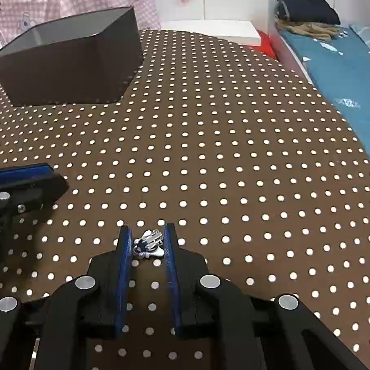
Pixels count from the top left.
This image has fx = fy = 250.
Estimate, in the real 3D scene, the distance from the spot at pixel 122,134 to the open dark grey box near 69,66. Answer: About 8.3 cm
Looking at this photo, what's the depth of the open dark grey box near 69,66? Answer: About 18.8 cm
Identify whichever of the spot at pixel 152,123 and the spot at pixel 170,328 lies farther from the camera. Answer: The spot at pixel 152,123
